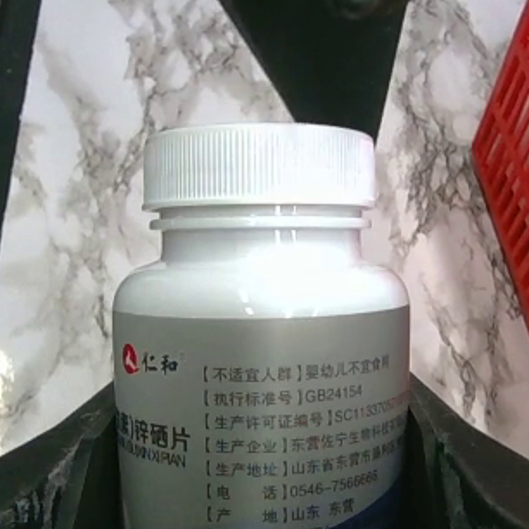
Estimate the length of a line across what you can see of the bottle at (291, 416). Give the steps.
Physical size ≈ 4.6 cm
Opposite edges: (118, 416), (405, 416)
Size in the image = 405 - 118 = 287 px
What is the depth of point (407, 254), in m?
0.495
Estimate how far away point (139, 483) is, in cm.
10.3
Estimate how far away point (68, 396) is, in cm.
39.9
